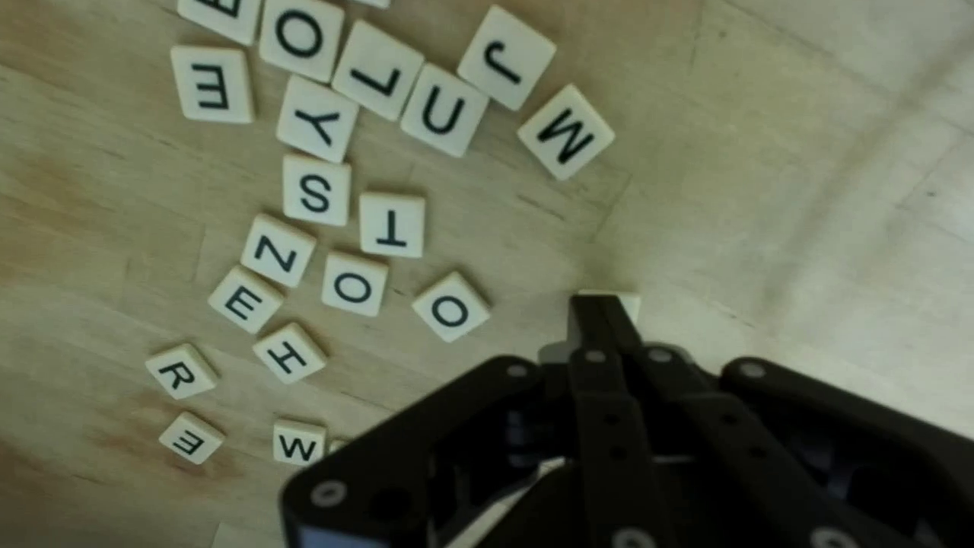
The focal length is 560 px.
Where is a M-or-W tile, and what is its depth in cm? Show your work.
Position in the image: (566, 133)
Endpoints: (537, 158), (594, 109)
Span in the image = sqrt((594 - 537)^2 + (158 - 109)^2) = 75 px
Real span: about 1.9 cm
Distance from the camera = focal length * real span / span in the image = 560 * 1.9 / 75 = 14.2 cm
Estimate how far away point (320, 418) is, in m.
0.21
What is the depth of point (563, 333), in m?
0.18
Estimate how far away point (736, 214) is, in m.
0.16
